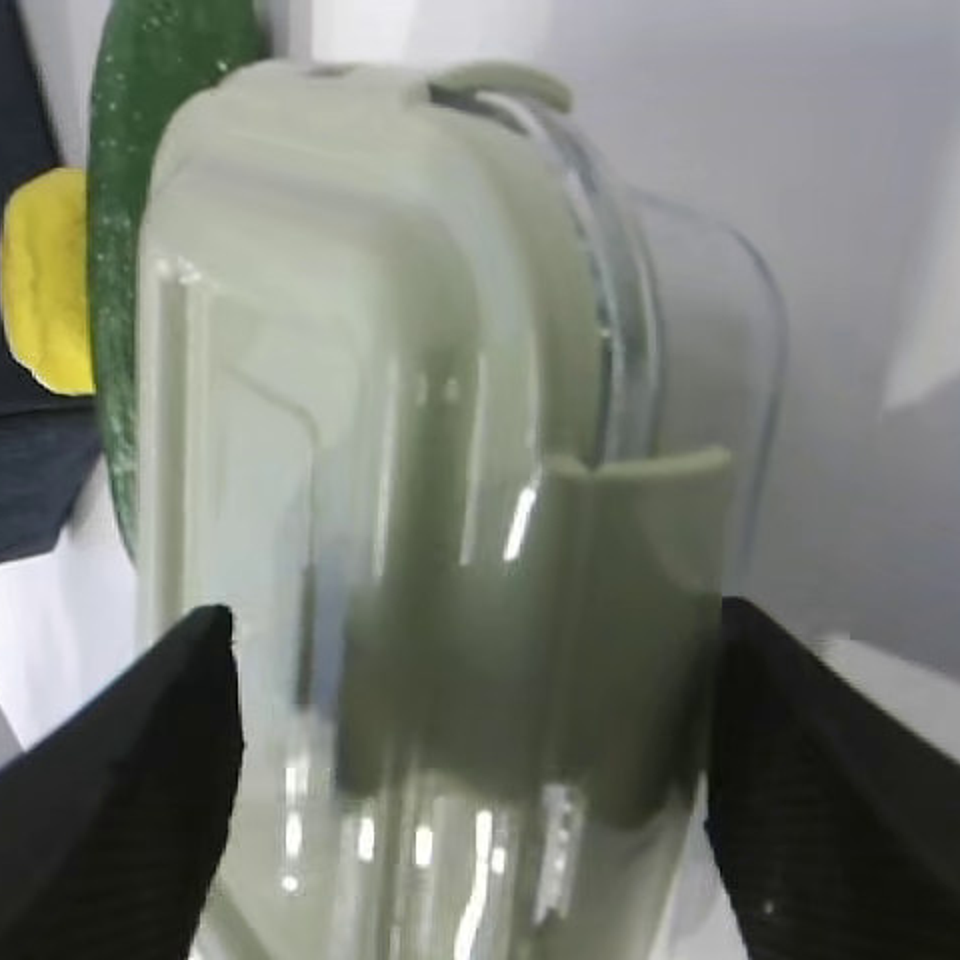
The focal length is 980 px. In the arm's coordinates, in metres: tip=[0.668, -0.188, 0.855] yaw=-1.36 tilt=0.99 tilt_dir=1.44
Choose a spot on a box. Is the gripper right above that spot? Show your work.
Box: at (427, 519)
Where the gripper would land: (461, 649)
Gap right in the picture ≈ 0.012 m (measured in the arm's xy plane; from this camera angle, the point appears left of the landing spot)
Gap up in the picture ≈ 0.020 m
Picture right, in the arm's axes = (cos(yaw), sin(yaw)) = (cos(-1.36), sin(-1.36)) = (0.209, -0.978)
Picture up, in the arm's axes = (-sin(yaw), cos(yaw)) = (0.978, 0.209)
Move = gap right × picture right + gap up × picture up = 0.012 × (0.209, -0.978) + 0.020 × (0.978, 0.209) = (0.022, -0.008) m
Goal = tip + move = (0.668, -0.188) + (0.022, -0.008) = (0.690, -0.196) m
Length of the move = √(0.022² + (-0.008)²) = 0.023 m
Lined up (within 0.02 m)? 0.023 ≥ 0.02, so no
